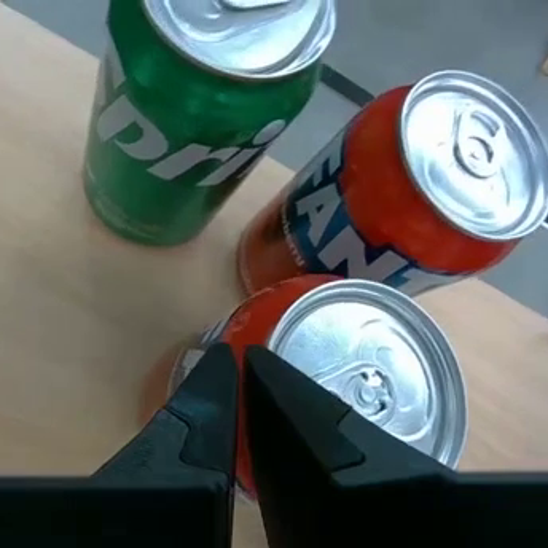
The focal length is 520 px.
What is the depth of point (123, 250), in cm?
23.8
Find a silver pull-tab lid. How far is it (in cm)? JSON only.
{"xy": [478, 158], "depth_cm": 14.9}
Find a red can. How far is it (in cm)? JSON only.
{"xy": [411, 206], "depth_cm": 14.5}
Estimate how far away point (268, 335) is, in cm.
11.9
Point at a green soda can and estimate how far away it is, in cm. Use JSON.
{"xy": [209, 70], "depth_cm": 13.2}
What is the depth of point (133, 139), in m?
0.161
